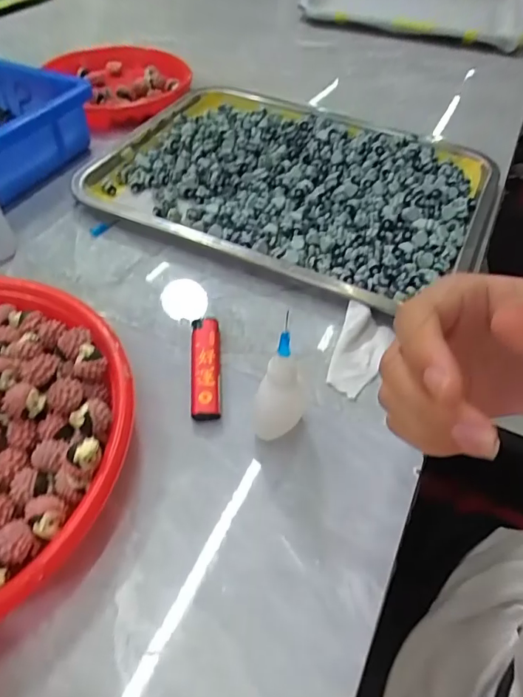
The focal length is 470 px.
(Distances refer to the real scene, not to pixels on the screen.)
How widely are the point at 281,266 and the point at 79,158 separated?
0.267 meters

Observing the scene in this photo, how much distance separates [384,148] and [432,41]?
1.330ft

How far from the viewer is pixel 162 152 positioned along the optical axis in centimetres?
46.2

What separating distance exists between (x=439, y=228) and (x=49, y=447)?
33.3 cm

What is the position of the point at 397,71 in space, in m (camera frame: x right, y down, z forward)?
(0.190, -0.387, 0.655)

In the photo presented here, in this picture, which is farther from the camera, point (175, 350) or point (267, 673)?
point (175, 350)

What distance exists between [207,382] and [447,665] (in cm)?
24.2

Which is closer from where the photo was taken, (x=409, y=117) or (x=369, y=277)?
(x=369, y=277)

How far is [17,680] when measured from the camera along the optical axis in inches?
8.23

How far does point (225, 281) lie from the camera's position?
0.375 metres

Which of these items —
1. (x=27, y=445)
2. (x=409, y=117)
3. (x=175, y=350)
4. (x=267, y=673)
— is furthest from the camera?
(x=409, y=117)

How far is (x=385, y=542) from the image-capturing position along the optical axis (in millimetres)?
249

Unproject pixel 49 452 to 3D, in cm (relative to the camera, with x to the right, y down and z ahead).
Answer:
(-11.5, 5.6, 25.5)

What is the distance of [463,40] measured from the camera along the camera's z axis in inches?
29.58

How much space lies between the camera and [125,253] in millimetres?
394

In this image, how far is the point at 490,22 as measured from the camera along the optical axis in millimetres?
788

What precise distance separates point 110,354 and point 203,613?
0.155 m

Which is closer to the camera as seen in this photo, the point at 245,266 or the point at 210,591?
the point at 210,591

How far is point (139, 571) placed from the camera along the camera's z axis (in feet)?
0.784

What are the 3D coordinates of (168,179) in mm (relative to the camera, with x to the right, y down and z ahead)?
(-88, -161, 445)

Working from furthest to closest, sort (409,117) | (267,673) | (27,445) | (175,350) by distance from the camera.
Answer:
(409,117) → (175,350) → (27,445) → (267,673)

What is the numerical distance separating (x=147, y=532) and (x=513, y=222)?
684 mm

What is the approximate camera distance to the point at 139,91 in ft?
1.803
